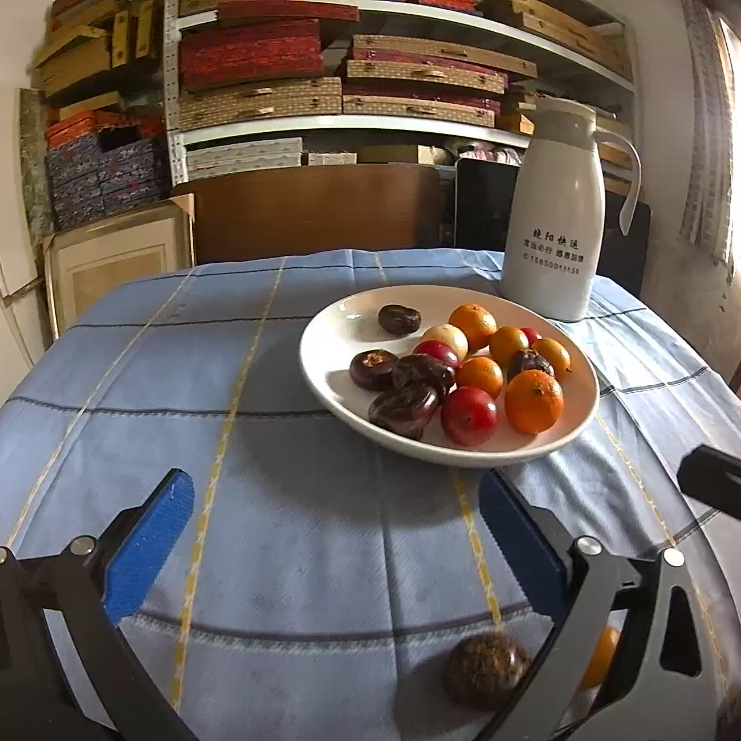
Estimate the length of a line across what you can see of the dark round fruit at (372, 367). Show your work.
Real size ≈ 3.4 cm
Edge pixels: (368, 390), (376, 349)
Size in the image = √((376 - 368)² + (390 - 349)²) = 42 px
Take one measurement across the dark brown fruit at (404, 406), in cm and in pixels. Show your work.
Real size ≈ 3.7 cm
Edge pixels: (378, 396), (431, 417)
Size in the image = √((431 - 378)² + (417 - 396)²) = 57 px
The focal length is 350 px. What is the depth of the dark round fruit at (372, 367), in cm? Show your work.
Distance = focal length × real size / size in the image = 350 × 3.4 / 42 = 28.3 cm
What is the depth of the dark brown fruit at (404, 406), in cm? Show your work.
Distance = focal length × real size / size in the image = 350 × 3.7 / 57 = 22.7 cm
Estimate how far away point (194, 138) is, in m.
0.90
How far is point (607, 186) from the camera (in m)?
1.06
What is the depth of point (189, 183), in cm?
98.0
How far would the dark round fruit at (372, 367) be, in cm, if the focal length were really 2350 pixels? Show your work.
Distance = focal length × real size / size in the image = 2350 × 3.4 / 42 = 190.2 cm
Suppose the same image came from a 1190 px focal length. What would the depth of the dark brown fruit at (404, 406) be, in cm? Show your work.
Distance = focal length × real size / size in the image = 1190 × 3.7 / 57 = 77.2 cm
